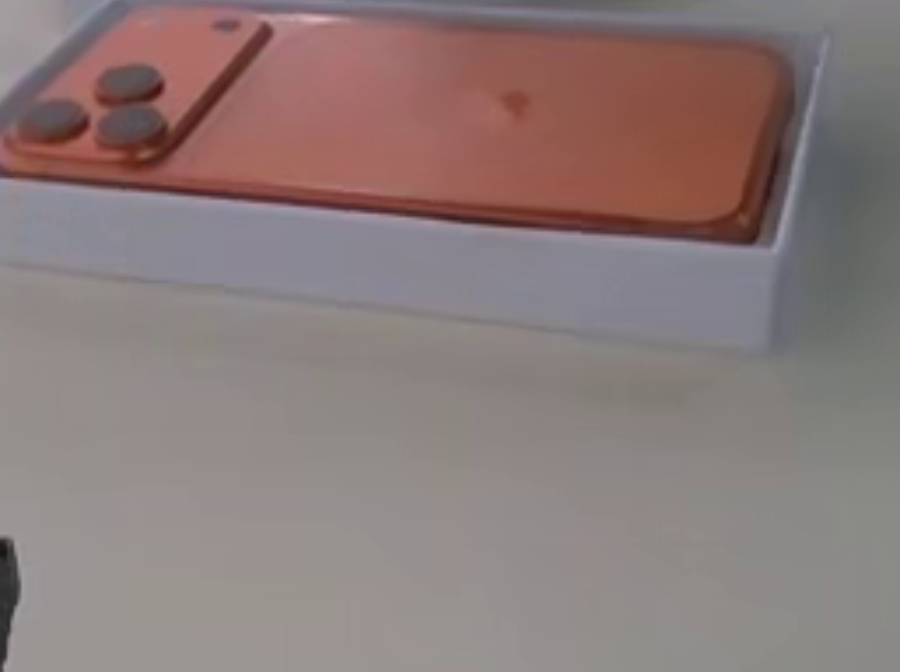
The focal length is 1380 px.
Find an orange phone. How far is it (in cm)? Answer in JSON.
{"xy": [565, 127], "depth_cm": 26.7}
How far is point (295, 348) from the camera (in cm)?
26.3
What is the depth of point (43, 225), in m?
0.286
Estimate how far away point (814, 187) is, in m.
0.282
